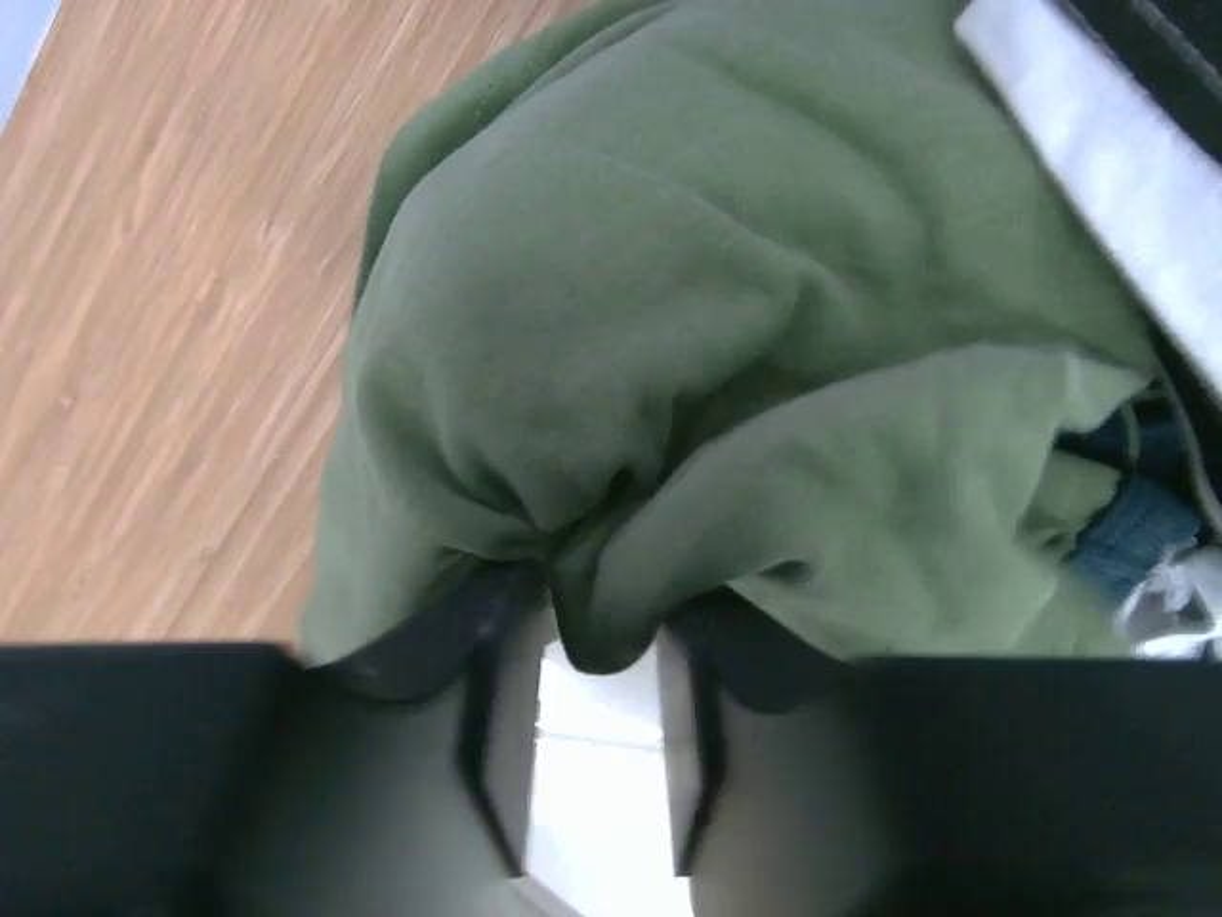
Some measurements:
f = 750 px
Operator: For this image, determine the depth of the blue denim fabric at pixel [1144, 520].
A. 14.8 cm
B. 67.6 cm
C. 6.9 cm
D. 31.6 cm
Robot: A
